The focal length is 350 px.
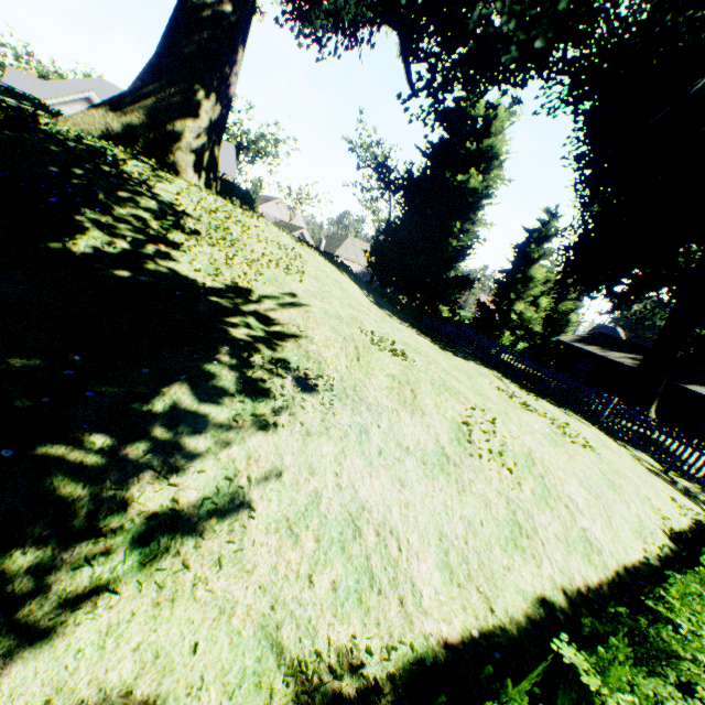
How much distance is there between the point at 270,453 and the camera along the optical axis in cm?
448

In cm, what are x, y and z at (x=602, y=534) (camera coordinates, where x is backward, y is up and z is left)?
(-631, -326, -447)

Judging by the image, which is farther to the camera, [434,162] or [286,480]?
[434,162]

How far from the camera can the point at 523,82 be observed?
57.4 feet

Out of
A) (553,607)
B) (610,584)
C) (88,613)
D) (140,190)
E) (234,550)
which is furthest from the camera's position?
(140,190)

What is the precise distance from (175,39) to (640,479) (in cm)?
1768

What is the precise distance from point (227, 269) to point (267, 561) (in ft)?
20.7

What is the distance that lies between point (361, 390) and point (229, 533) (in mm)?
3257

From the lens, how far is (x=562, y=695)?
2246 mm

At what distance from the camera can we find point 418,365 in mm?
7809

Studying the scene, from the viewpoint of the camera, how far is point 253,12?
15086 mm

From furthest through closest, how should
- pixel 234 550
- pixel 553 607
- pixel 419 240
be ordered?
pixel 419 240
pixel 553 607
pixel 234 550

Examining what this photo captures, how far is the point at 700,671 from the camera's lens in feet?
8.12

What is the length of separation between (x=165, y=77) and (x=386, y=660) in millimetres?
14135

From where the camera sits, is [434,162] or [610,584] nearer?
[610,584]

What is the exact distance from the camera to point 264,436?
464 centimetres

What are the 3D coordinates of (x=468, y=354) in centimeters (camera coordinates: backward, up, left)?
(-1501, -7, -495)

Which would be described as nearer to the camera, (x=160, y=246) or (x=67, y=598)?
(x=67, y=598)

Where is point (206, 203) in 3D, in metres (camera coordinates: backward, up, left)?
(-10.50, 4.45, 4.35)

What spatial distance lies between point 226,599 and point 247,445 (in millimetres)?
1644

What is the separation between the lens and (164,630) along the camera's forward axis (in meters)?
2.88

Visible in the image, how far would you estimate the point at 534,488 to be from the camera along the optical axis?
6172 millimetres

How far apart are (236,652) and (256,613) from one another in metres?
0.32
